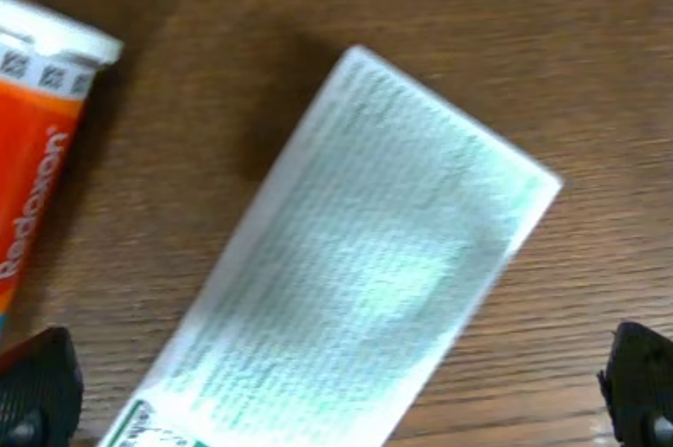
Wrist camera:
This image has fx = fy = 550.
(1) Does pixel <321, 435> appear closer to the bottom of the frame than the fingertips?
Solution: yes
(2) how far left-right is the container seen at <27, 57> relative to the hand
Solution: left by 6.3 centimetres
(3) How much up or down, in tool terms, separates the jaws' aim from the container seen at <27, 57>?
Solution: up by 4.3 centimetres
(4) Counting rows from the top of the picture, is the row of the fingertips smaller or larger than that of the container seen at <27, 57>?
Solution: larger
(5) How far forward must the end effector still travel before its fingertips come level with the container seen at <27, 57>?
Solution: 3.6 centimetres
